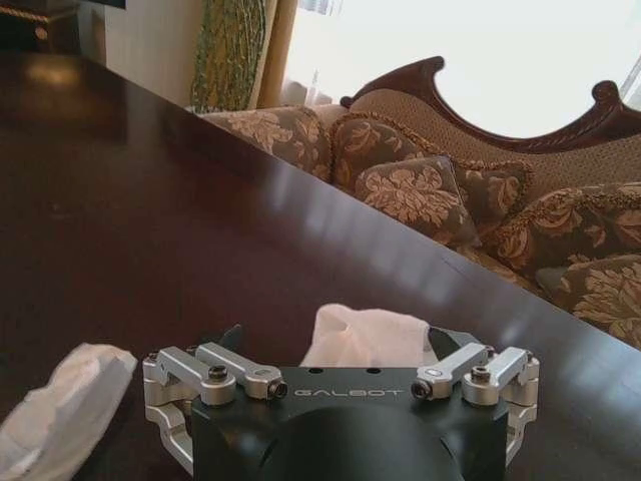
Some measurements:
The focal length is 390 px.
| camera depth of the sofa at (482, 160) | 1.33 meters |
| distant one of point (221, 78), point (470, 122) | point (221, 78) |
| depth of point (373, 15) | 2.11 meters |
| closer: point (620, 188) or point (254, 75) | point (620, 188) |
